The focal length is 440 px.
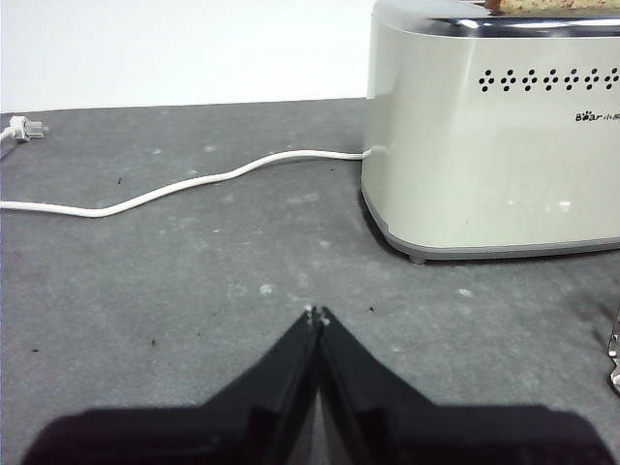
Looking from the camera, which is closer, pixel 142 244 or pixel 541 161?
pixel 541 161

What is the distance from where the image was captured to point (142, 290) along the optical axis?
12.70 inches

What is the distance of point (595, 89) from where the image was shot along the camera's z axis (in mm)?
269

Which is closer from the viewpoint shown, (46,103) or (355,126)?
(355,126)

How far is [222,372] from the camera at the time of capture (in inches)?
10.29

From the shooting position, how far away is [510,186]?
30.4 centimetres

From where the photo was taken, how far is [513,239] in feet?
1.085

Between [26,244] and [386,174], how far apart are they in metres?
0.303

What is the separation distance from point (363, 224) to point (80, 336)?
238 mm

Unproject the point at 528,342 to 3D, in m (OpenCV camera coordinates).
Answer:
(0.135, 0.070, 0.283)

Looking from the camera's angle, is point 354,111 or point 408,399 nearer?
point 408,399

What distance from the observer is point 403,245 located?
34.2 centimetres

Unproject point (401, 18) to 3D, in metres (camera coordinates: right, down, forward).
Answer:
(0.053, -0.135, 0.279)

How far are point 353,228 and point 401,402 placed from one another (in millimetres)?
317

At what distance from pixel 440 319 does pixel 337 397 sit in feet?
0.736

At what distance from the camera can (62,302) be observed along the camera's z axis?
0.311m

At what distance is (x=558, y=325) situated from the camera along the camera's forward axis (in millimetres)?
296
